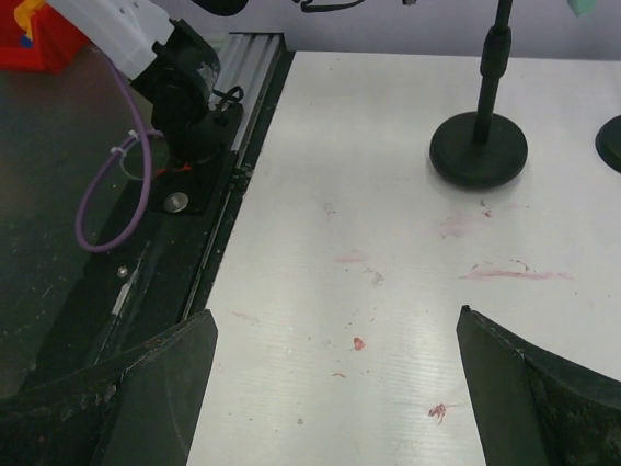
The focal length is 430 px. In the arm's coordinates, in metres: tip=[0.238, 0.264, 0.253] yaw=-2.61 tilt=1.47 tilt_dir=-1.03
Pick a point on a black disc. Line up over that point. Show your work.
Black disc: pixel (468, 165)
Where the gripper would land: (352, 457)
Error right in the image ≈ 0.134 m
Error up in the image ≈ 0.305 m
Image right, in the arm's axes = (cos(yaw), sin(yaw)) = (cos(-2.61), sin(-2.61)) = (-0.862, -0.507)
Image up, in the arm's axes = (-sin(yaw), cos(yaw)) = (0.507, -0.862)
Move = error right × image right + error up × image up = 0.134 × (-0.862, -0.507) + 0.305 × (0.507, -0.862) = (0.039, -0.331) m
Target = tip + move = (0.238, 0.264) + (0.039, -0.331) = (0.277, -0.067) m
Distance to move = √(0.039² + (-0.331)²) = 0.333 m
Lined up to begin with (within 0.02 m)? 0.333 ≥ 0.02, so no
